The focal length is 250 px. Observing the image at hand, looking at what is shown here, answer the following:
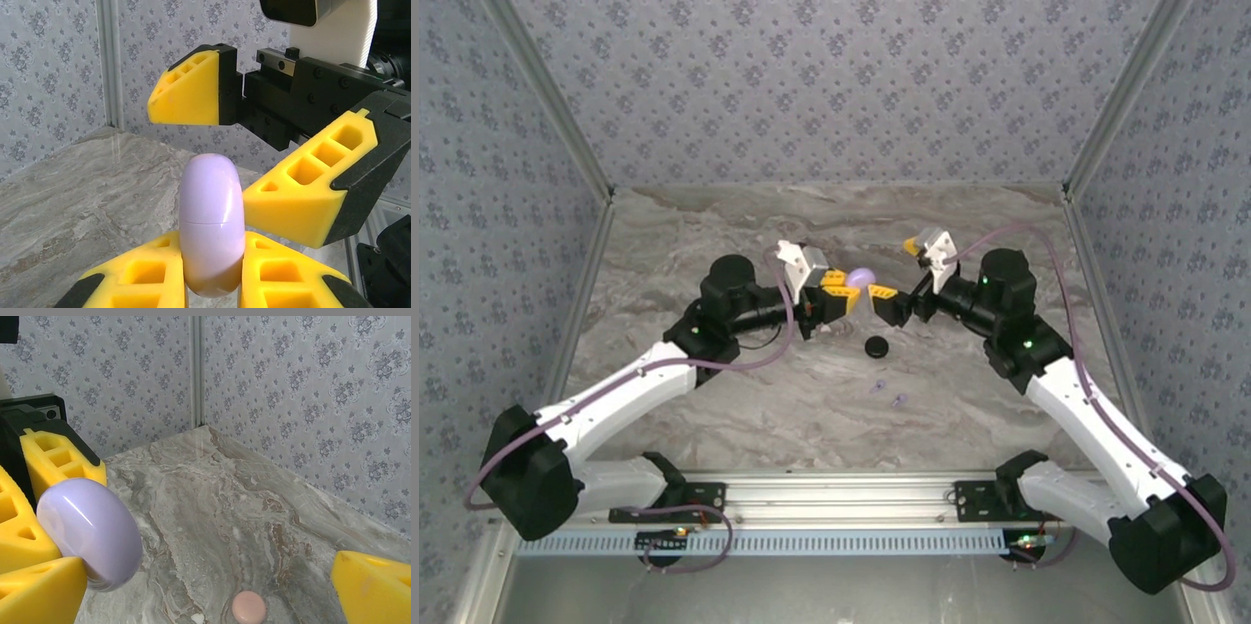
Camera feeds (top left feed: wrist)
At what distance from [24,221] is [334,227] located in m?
0.531

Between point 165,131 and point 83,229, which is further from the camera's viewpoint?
point 165,131

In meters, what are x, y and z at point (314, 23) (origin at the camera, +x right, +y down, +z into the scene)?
(0.053, -0.066, 0.126)

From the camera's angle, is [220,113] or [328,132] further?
[220,113]

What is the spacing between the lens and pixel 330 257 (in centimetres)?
47.4

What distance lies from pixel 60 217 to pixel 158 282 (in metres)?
0.487

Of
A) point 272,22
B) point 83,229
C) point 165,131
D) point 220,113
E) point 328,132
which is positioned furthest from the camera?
point 165,131

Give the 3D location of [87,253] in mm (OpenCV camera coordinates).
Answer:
(-201, 165, 415)

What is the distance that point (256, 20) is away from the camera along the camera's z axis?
584 mm

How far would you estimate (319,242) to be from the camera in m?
0.103

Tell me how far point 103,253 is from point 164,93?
35.9 centimetres

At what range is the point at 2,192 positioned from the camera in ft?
1.658

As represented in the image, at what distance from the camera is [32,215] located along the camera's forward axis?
468 mm

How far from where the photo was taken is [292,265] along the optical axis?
0.068 metres

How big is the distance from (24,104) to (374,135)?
67.2 centimetres

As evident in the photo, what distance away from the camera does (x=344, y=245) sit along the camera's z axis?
503 millimetres

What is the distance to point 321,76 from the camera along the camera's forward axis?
13.9cm

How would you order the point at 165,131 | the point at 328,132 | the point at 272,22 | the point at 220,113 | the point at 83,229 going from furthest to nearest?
the point at 165,131 → the point at 272,22 → the point at 83,229 → the point at 220,113 → the point at 328,132

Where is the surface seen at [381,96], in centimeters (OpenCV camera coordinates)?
(7.4, -2.5, 10.7)

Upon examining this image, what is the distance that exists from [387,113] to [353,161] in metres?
0.028

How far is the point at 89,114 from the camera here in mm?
754

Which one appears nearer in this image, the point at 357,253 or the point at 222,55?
the point at 222,55

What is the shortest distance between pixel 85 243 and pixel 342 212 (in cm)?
44.7
